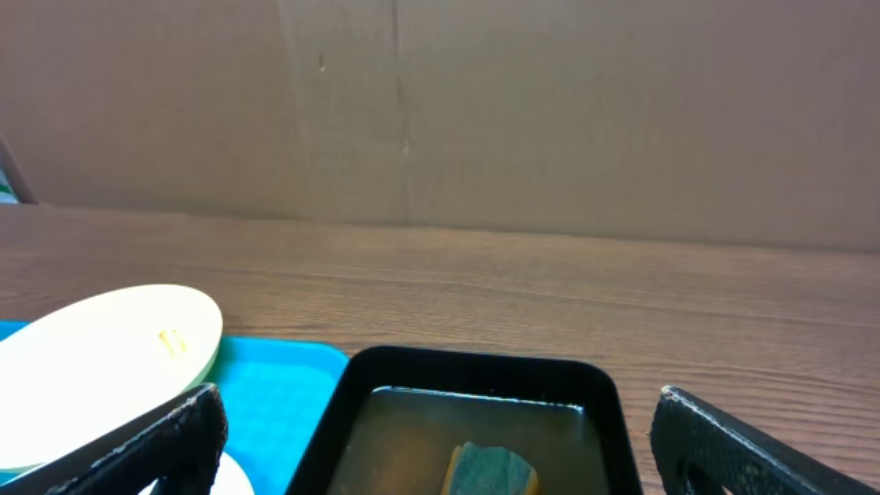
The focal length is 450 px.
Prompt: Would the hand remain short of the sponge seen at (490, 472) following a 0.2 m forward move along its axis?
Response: No

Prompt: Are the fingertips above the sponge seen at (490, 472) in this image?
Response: Yes.

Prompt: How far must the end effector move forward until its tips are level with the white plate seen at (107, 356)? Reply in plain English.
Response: The white plate seen at (107, 356): 0.234 m.

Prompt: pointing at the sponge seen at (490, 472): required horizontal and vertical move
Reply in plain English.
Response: Shift it 0.030 m right and 0.149 m down.

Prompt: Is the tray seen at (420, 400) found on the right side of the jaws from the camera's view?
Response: No

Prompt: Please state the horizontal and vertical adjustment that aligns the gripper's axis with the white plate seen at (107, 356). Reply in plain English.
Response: Go 0.286 m left and 0.175 m down.

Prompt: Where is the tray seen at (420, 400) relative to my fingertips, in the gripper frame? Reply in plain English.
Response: Move the gripper 0.013 m left, 0.175 m down and 0.185 m forward.

